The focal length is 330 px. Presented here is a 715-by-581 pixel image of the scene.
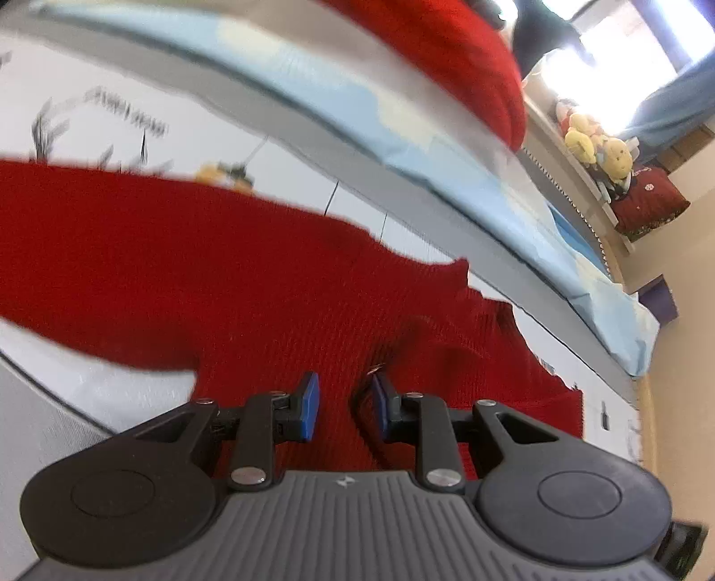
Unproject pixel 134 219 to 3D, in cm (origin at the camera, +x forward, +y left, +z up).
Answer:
(21.1, 16.4, 6.2)

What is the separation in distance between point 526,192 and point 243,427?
723 millimetres

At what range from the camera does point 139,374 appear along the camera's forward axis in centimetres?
18.2

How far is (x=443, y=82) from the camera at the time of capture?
47.7cm

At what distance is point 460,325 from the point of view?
35.2cm

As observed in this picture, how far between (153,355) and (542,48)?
0.903 meters

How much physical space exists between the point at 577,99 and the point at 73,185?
2.107m

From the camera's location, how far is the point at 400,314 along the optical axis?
0.307 meters

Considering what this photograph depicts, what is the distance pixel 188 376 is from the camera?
0.200 metres

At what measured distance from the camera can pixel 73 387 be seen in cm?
15.2

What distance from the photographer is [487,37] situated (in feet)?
1.362

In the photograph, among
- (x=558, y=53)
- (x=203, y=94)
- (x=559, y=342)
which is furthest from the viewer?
(x=558, y=53)

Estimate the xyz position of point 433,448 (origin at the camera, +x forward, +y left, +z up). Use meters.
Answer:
(0.072, -0.020, -0.035)

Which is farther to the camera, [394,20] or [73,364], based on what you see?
[394,20]

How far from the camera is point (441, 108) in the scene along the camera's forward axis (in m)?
0.512

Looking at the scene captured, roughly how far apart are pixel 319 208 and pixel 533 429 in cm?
29.9

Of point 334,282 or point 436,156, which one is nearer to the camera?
point 334,282

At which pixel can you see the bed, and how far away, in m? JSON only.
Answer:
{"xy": [402, 233], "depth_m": 0.391}
